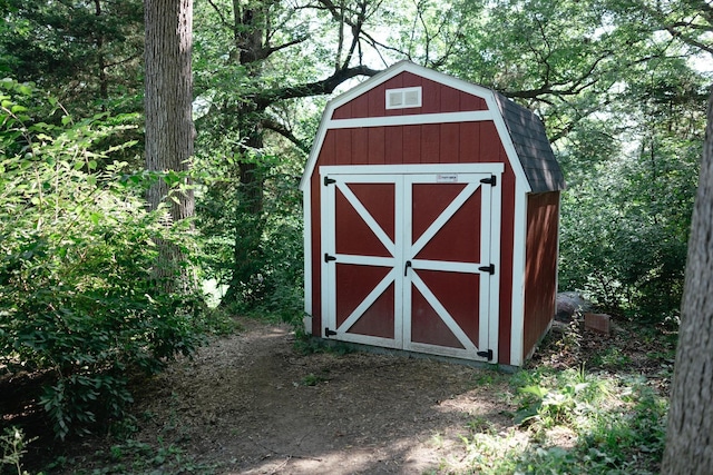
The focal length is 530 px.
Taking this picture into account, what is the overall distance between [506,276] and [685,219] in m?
4.09

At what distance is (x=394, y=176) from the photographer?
619 cm

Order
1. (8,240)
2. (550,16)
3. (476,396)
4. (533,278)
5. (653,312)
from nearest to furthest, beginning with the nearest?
(8,240)
(476,396)
(533,278)
(653,312)
(550,16)

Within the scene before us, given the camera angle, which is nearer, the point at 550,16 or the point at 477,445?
the point at 477,445

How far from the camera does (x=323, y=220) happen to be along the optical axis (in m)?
6.70

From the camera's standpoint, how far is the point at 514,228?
18.6 ft

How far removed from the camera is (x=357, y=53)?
41.0 feet

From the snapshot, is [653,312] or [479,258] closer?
[479,258]

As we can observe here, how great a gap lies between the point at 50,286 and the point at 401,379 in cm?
340

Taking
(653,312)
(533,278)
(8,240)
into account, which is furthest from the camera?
(653,312)

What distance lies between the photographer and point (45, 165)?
401 cm

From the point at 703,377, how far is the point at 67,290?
4116mm

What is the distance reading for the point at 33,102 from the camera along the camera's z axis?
8.51 m

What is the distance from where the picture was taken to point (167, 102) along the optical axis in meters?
6.94

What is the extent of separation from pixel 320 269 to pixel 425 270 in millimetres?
1409

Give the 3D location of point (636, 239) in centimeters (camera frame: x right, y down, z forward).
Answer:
(425, 3, 811)

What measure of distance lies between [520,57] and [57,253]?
34.3ft

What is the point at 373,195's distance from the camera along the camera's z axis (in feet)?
20.8

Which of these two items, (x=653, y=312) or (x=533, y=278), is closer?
(x=533, y=278)

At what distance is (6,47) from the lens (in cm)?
898

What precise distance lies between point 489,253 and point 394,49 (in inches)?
322

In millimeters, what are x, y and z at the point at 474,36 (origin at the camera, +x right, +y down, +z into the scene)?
(2680, -4599, 12195)

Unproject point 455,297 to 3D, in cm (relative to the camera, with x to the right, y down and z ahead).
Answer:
(110, 67, 598)
